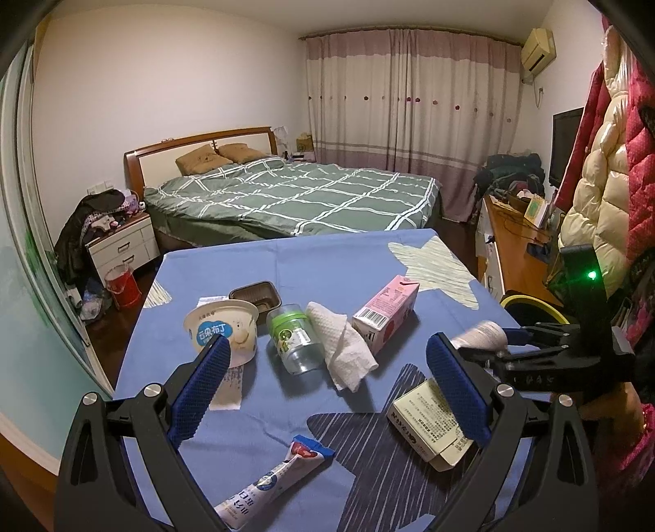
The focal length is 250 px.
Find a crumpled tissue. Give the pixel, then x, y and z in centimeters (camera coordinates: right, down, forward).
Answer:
[342,346], at (1.9, 8.4, 26.9)

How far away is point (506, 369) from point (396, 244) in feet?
1.362

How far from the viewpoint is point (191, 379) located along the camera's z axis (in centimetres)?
7.7

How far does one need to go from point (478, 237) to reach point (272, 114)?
2.824 metres

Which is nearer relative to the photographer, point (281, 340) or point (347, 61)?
point (281, 340)

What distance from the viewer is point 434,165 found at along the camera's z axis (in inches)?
104.88

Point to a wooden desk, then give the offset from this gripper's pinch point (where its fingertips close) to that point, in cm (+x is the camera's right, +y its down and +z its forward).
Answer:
(512,254), offset (85.5, -10.6, 79.2)

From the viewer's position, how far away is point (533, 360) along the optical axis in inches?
5.13

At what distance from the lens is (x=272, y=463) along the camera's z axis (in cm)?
18.1

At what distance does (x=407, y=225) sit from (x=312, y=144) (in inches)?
110.36

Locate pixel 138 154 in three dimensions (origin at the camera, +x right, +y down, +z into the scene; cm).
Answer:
(-162.2, -100.0, 156.1)

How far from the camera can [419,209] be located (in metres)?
1.382

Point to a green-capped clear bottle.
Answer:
[293, 338]

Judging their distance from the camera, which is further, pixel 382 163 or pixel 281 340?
pixel 382 163

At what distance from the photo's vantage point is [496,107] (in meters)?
1.966

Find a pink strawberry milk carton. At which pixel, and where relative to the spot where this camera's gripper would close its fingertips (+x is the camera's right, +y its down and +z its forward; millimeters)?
(387, 313), offset (74, 17, 162)

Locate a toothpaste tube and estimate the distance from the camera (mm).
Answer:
[270, 481], 138 mm

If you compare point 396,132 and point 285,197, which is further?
point 396,132

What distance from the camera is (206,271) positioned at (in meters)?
0.440

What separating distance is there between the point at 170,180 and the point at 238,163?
27.38 inches

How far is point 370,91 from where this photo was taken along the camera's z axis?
8.561ft

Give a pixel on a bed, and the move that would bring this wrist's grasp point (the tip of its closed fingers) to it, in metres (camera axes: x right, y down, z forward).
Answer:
[295,197], offset (-0.186, -0.485, 1.377)

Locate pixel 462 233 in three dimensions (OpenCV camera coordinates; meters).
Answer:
(1.528, -0.402, 2.497)
